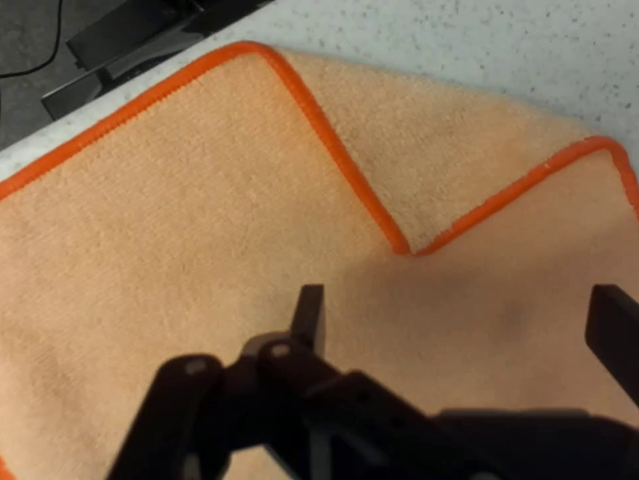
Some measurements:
1. Quick one: depth of pixel [176, 401]? I need it in m. No need to be exact.
0.10 meters
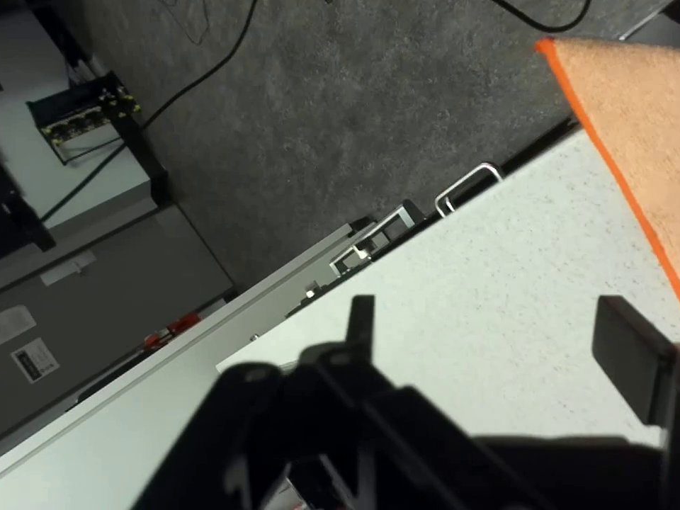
2. Quick one: depth of pixel [280, 31]? I need it in m. No need to be exact.
1.78 meters
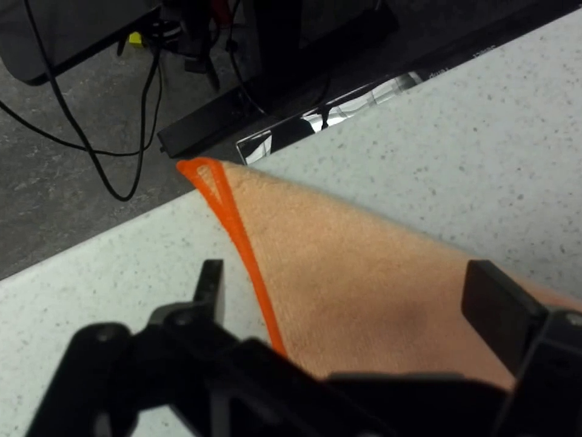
3. Quick one: depth of pixel [325, 358]? I need it in m. No need to be exact.
0.22 meters
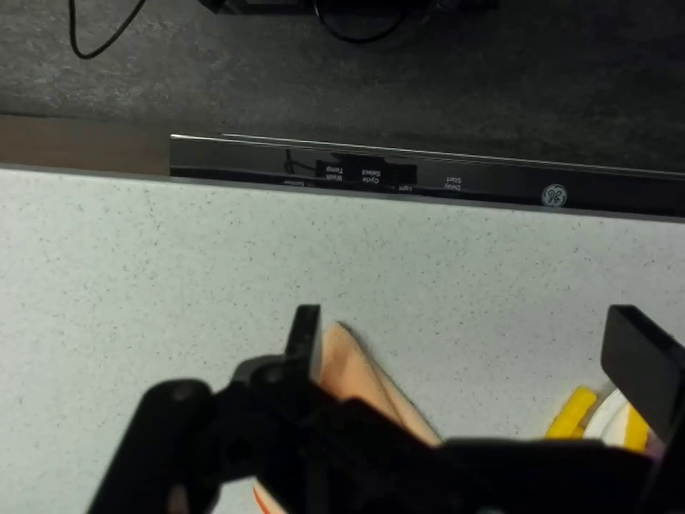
4. Quick one: depth of pixel [397, 209]? I need it in m. No need to be exact.
0.37 meters
